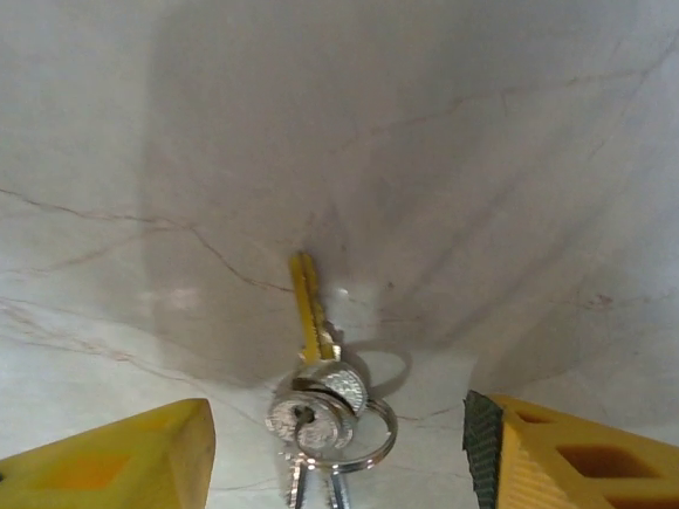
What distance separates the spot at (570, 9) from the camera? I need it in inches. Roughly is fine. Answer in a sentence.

The camera's distance to the spot at (570, 9) comes out to 3 in.

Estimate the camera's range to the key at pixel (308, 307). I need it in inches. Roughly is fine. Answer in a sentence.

The distance between the lens and the key at pixel (308, 307) is 3 in.

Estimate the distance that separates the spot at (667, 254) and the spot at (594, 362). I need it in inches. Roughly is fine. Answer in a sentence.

The actual distance between the spot at (667, 254) and the spot at (594, 362) is close to 1 in.

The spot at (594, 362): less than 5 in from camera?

yes

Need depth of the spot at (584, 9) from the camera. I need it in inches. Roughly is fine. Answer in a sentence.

In camera coordinates, the spot at (584, 9) has a depth of 3 in.

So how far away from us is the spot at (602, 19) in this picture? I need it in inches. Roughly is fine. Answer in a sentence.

The distance from the camera to the spot at (602, 19) is 3 in.

